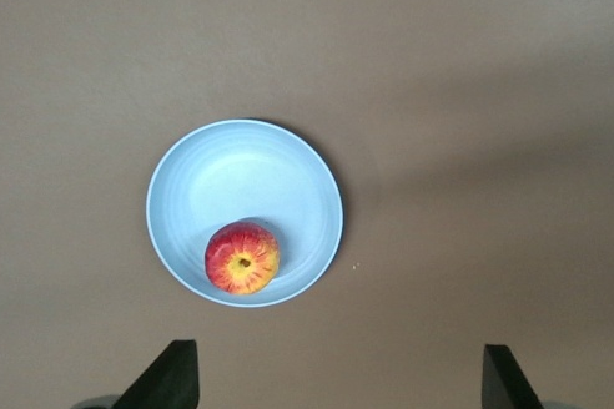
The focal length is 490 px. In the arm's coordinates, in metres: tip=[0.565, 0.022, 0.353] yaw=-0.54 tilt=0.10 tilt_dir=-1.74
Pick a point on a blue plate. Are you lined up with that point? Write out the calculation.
Blue plate: at (242, 158)
Spot straight below the gripper: (349, 186)
Offset right in the image: about -0.111 m
Offset up in the image: about 0.033 m
Image right, in the arm's axes = (cos(yaw), sin(yaw)) = (cos(-0.54), sin(-0.54)) = (0.858, -0.514)
Image up, in the arm's axes = (-sin(yaw), cos(yaw)) = (0.514, 0.858)
Move = offset right * image right + offset up * image up = -0.111 * (0.858, -0.514) + 0.033 * (0.514, 0.858) = (-0.078, 0.085) m
New position = tip + move = (0.565, 0.022) + (-0.078, 0.085) = (0.487, 0.107) m
Length of the move = sqrt((-0.078)^2 + 0.085^2) = 0.115 m
Lined up (within 0.02 m)? 0.115 >= 0.02, so no
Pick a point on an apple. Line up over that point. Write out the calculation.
Apple: at (242, 257)
Spot straight below the gripper: (349, 186)
Offset right in the image: about -0.105 m
Offset up in the image: about -0.057 m
Image right, in the arm's axes = (cos(yaw), sin(yaw)) = (cos(-0.54), sin(-0.54)) = (0.858, -0.514)
Image up, in the arm's axes = (-sin(yaw), cos(yaw)) = (0.514, 0.858)
Move = offset right * image right + offset up * image up = -0.105 * (0.858, -0.514) + (-0.057) * (0.514, 0.858) = (-0.119, 0.005) m
New position = tip + move = (0.565, 0.022) + (-0.119, 0.005) = (0.446, 0.027) m
Length of the move = sqrt((-0.119)^2 + 0.005^2) = 0.119 m
Lined up already (within 0.02 m)? 0.119 >= 0.02, so no
